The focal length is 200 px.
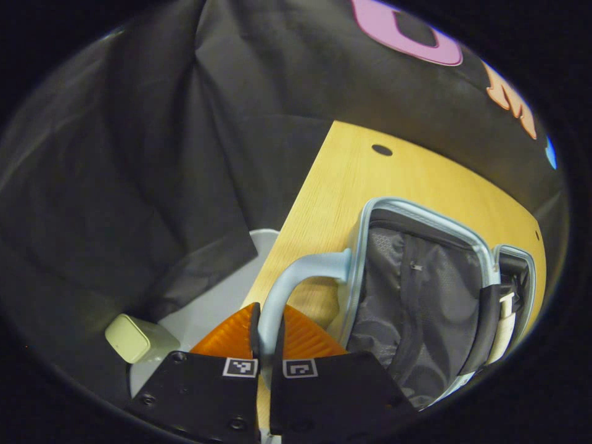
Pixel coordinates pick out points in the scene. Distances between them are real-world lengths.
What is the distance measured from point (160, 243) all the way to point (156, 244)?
0.02 metres

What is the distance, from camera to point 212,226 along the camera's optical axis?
706 millimetres

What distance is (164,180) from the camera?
17.86 inches

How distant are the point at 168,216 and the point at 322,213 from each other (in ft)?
1.64

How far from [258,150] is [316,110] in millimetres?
248

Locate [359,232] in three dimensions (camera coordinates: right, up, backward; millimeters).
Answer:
(57, -11, -171)

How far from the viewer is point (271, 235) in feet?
3.33

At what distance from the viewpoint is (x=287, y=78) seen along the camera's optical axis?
0.39m

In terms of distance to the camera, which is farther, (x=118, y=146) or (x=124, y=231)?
(x=124, y=231)

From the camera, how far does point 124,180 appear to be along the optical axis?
32.9 cm

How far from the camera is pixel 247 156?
0.63m

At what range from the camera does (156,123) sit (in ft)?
1.09

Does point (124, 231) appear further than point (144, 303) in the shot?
No

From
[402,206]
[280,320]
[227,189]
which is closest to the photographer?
[280,320]

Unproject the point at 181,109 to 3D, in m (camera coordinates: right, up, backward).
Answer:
(-0.286, 0.341, -0.371)

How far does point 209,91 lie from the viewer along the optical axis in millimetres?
393

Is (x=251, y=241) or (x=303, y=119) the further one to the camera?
(x=251, y=241)

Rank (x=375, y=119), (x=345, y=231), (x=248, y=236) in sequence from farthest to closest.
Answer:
(x=248, y=236)
(x=375, y=119)
(x=345, y=231)

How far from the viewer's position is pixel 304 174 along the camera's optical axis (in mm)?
699

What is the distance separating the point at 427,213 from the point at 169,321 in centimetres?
99.0

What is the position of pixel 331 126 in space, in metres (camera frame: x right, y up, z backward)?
(0.105, 0.297, -0.482)

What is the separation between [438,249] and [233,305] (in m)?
0.81

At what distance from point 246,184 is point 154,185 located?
1.197 feet
